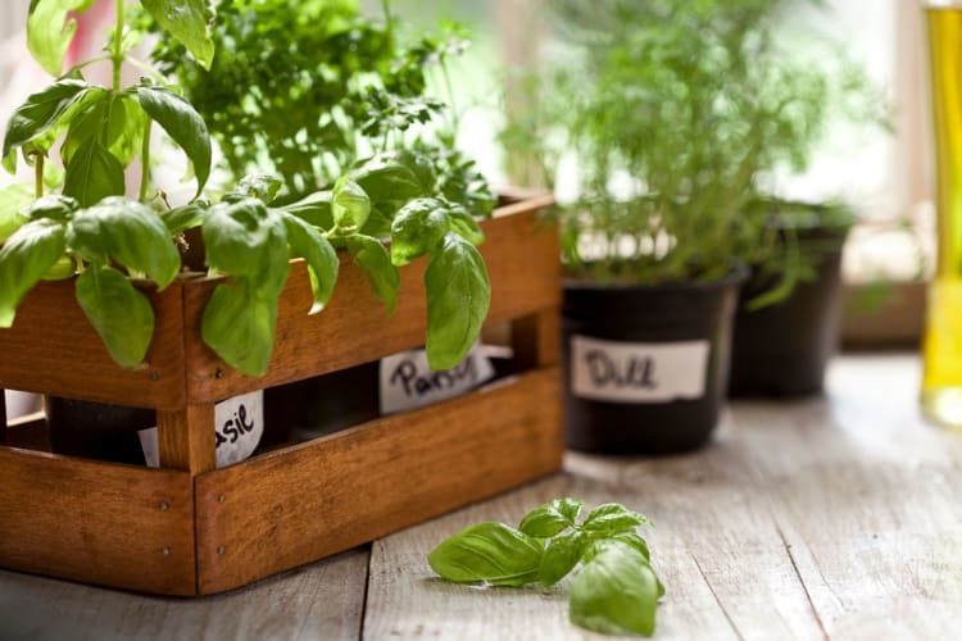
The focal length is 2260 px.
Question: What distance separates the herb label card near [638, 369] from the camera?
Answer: The camera is separated from the herb label card near [638, 369] by 54.4 in.

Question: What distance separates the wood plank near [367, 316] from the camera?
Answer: The camera is separated from the wood plank near [367, 316] by 47.0 in.

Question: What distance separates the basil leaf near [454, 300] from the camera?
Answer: The camera is separated from the basil leaf near [454, 300] by 44.6 in.

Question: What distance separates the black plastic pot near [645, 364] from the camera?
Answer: The camera is separated from the black plastic pot near [645, 364] by 54.4 in.

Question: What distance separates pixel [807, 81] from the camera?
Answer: The camera is separated from pixel [807, 81] by 57.5 in.

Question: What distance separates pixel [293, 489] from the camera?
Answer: The camera is separated from pixel [293, 489] by 45.9 in.

